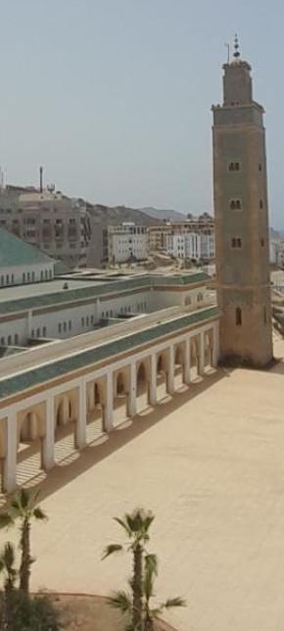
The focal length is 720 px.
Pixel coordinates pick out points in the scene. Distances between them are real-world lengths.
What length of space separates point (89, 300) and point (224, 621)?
91.5 ft

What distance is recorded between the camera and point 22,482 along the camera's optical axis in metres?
30.5

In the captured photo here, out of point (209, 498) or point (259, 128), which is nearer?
point (209, 498)

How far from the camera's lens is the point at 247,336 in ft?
189

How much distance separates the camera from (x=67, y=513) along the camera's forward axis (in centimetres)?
2766

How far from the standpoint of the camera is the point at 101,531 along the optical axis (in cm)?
2622

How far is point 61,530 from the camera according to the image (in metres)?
26.3

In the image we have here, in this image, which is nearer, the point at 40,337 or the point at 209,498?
the point at 209,498

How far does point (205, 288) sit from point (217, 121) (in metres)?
13.5

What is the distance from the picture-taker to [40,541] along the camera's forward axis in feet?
83.3

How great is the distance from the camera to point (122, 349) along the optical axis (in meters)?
39.1

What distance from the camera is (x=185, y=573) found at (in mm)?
23457

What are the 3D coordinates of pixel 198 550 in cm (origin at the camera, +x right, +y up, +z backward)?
(178, -746, -2517)

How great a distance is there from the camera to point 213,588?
22.6 meters

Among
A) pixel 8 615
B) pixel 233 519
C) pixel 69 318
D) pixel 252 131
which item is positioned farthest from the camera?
pixel 252 131

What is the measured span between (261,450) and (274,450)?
2.13ft

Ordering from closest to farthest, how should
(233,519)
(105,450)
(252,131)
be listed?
(233,519) < (105,450) < (252,131)

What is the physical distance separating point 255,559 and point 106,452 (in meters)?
12.0

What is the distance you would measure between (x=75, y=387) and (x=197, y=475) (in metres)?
6.86

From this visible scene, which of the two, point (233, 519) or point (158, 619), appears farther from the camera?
point (233, 519)

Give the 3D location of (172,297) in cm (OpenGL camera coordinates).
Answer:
(230, 153, -5574)

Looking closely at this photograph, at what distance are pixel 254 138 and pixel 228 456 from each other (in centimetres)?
2804

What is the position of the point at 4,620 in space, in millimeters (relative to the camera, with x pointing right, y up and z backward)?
(-3249, -6974, -18075)
